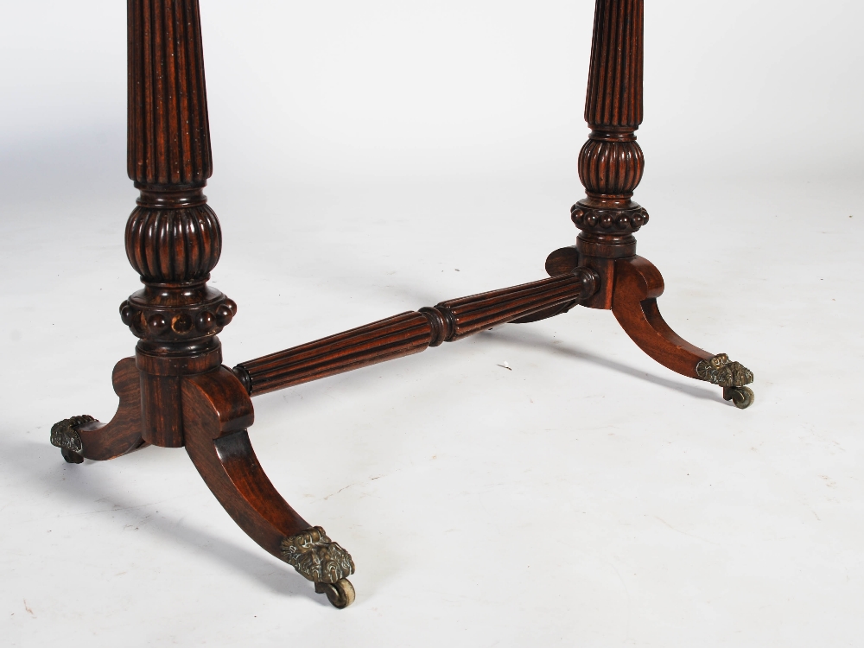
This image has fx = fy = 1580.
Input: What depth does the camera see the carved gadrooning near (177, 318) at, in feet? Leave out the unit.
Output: 5.9
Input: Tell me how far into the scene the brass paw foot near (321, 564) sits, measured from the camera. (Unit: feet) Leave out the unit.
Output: 5.6
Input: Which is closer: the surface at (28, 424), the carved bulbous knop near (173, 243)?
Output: carved bulbous knop near (173, 243)
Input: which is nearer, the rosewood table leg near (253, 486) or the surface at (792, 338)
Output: rosewood table leg near (253, 486)
